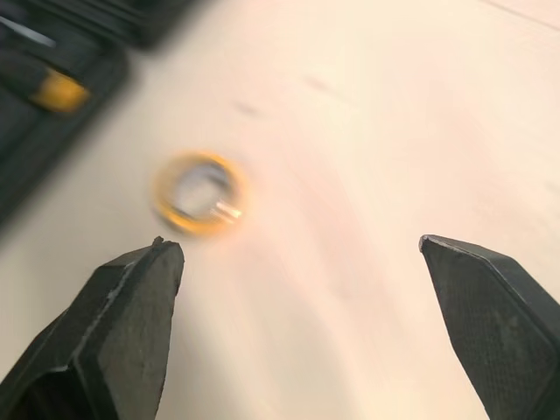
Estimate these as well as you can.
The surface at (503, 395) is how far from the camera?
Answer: 6 centimeters
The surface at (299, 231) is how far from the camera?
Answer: 17 centimeters
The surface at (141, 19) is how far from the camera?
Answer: 20 centimeters
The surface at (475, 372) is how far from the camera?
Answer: 7 centimeters
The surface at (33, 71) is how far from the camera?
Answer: 18 centimeters
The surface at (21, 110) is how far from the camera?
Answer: 18 centimeters
